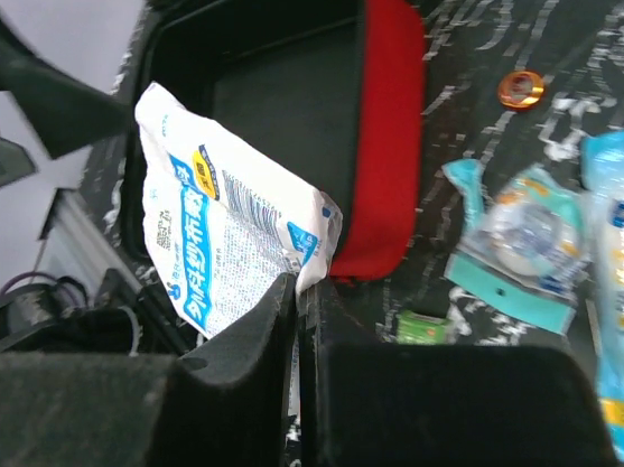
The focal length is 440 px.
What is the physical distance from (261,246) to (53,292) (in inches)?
15.58

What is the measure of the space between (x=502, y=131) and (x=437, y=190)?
0.06 metres

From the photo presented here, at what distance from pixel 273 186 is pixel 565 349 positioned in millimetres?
221

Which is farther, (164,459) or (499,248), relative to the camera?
(499,248)

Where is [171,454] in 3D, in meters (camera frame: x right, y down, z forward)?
(-0.012, 0.019, 0.037)

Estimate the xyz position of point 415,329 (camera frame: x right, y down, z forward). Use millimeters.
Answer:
(68, 64, 290)

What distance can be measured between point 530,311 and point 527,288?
0.049ft

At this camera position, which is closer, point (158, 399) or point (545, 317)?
point (158, 399)

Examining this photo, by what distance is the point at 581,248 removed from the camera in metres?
0.24

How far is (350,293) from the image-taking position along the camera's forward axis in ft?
1.15

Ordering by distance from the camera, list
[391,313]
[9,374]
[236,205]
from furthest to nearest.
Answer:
[391,313] > [236,205] > [9,374]

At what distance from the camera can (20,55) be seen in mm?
271

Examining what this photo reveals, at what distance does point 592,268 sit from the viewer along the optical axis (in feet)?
0.80

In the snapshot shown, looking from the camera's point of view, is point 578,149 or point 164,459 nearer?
point 164,459

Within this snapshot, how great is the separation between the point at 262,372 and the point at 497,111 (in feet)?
0.91

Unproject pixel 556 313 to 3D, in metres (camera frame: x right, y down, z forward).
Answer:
(0.143, 0.047, 0.252)

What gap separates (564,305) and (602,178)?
2.94 inches

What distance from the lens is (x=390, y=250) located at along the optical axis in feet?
0.99

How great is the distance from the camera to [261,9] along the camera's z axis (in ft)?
1.20

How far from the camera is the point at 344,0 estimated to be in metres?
0.34

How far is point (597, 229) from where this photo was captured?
237 mm

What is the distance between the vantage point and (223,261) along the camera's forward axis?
0.16m

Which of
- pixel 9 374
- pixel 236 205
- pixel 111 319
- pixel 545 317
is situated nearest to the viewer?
pixel 9 374
